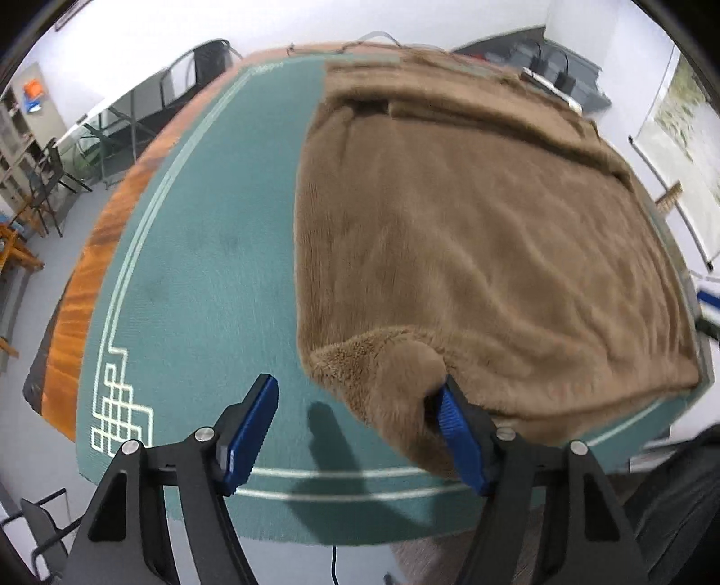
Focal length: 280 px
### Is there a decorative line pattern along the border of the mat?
Yes, there is.

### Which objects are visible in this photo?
The photo shows a piece of brown fabric on a teal mat, a table with a wooden edge, two black gripper arms, chairs and a shelving unit.

### Compute the norm of the vector from pixel 407,409 to the teal mat at 202,251. Answer in millimetres.
172 millimeters

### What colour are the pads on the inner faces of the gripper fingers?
Blue.

### In the actual world, the brown fleece garment at 472,234 is how far from pixel 117,283, in millimetres?
278 millimeters

